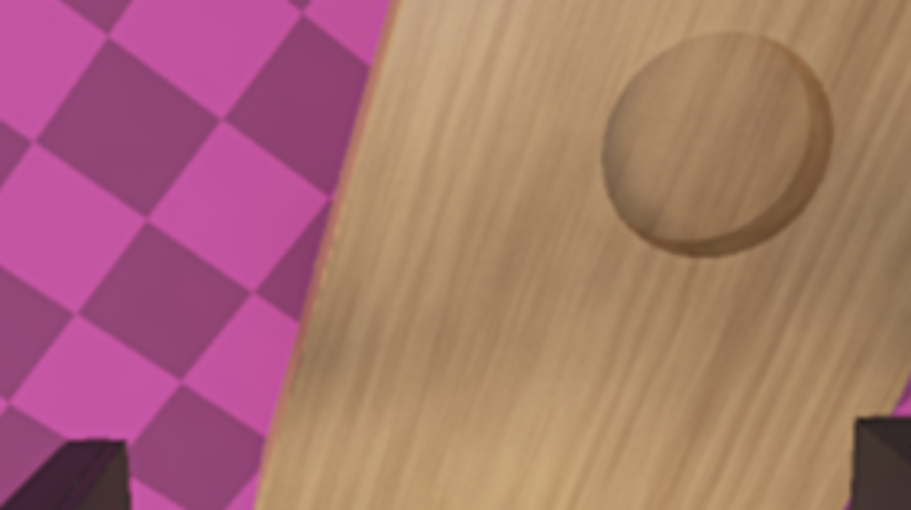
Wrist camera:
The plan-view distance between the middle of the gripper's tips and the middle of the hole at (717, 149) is 5.1 cm.
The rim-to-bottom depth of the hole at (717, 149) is 0.8 cm.
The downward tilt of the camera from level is 68°.
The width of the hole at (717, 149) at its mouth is 3.5 cm.
